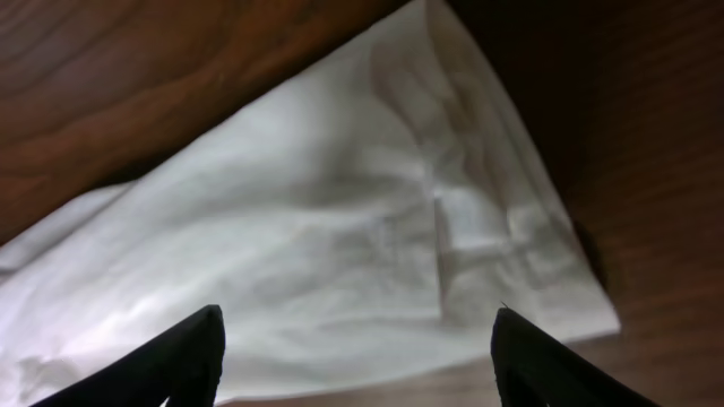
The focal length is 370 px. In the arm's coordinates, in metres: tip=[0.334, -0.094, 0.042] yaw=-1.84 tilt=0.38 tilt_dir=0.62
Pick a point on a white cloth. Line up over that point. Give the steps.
White cloth: at (353, 216)
Where the gripper would land: (400, 263)
Error right in the image ≈ -0.020 m
Error up in the image ≈ 0.017 m
Image right, in the arm's axes = (cos(yaw), sin(yaw)) = (cos(-1.84), sin(-1.84)) = (-0.266, -0.964)
Image up, in the arm's axes = (-sin(yaw), cos(yaw)) = (0.964, -0.266)
Move = error right × image right + error up × image up = -0.020 × (-0.266, -0.964) + 0.017 × (0.964, -0.266) = (0.022, 0.015) m
New position = tip + move = (0.334, -0.094) + (0.022, 0.015) = (0.356, -0.079) m
Distance to move = √(0.022² + 0.015²) = 0.027 m
Lined up to begin with (within 0.02 m)? 0.027 ≥ 0.02, so no
